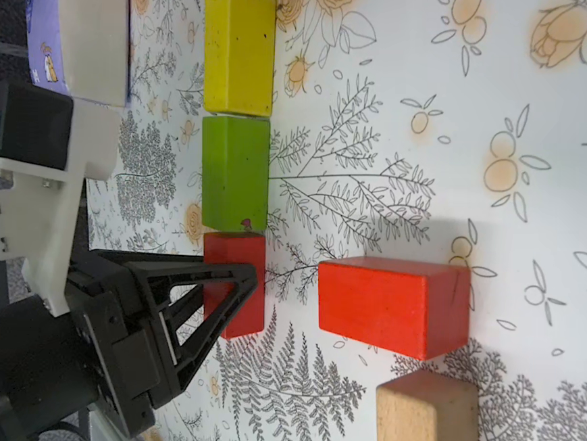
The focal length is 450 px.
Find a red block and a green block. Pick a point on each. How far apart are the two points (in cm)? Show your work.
Red block: pixel (389, 303), depth ≈ 17.2 cm
Green block: pixel (236, 139), depth ≈ 25.6 cm
Difference in the image plane ≈ 11.0 cm
Depth difference = 25.6 - 17.2 = 8.4 cm
Straight-line distance = √(difference in the image plane² + depth difference²) = √(11.0² + 8.4²) = 13.8 cm
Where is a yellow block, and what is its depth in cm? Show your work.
Pixel: (236, 83)
Edge pixels: (205, 49), (274, 50)
Apparent size = √((274 - 205)² + (50 - 49)²) = 69 px
True size ≈ 3.8 cm
Distance from the camera = focal length × true size / apparent size = 450 × 3.8 / 69 = 24.8 cm
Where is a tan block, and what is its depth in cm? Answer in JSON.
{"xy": [425, 401], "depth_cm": 16.6}
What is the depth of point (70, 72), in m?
0.40
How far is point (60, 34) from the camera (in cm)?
38.4
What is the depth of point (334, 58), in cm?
22.4
